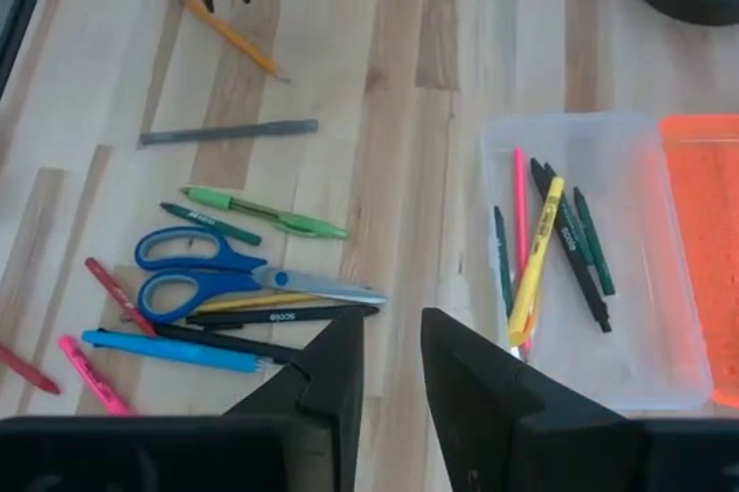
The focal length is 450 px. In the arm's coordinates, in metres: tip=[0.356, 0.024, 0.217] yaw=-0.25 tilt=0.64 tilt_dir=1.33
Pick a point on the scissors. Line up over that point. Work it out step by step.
Scissors: pixel (219, 274)
Going straight down, the gripper lands at: (365, 360)
Error right in the image: about -0.111 m
Error up in the image: about 0.063 m
Image right, in the arm's axes = (cos(yaw), sin(yaw)) = (cos(-0.25), sin(-0.25)) = (0.969, -0.247)
Image up, in the arm's axes = (-sin(yaw), cos(yaw)) = (0.247, 0.969)
Move = error right * image right + error up * image up = -0.111 * (0.969, -0.247) + 0.063 * (0.247, 0.969) = (-0.092, 0.088) m
Target = tip + move = (0.356, 0.024) + (-0.092, 0.088) = (0.264, 0.112) m
Length of the move = sqrt((-0.092)^2 + 0.088^2) = 0.127 m
Lined up before moving (within 0.02 m)? 0.127 >= 0.02, so no
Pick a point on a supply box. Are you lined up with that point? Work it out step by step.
Supply box: pixel (635, 397)
Going straight down, the gripper lands at: (365, 360)
Error right in the image: about 0.194 m
Error up in the image: about -0.026 m
Image right, in the arm's axes = (cos(yaw), sin(yaw)) = (cos(-0.25), sin(-0.25)) = (0.969, -0.247)
Image up, in the arm's axes = (-sin(yaw), cos(yaw)) = (0.247, 0.969)
Move = error right * image right + error up * image up = 0.194 * (0.969, -0.247) + (-0.026) * (0.247, 0.969) = (0.182, -0.073) m
Target = tip + move = (0.356, 0.024) + (0.182, -0.073) = (0.538, -0.049) m
Length of the move = sqrt(0.182^2 + (-0.073)^2) = 0.196 m
Lined up (within 0.02 m)? 0.196 >= 0.02, so no
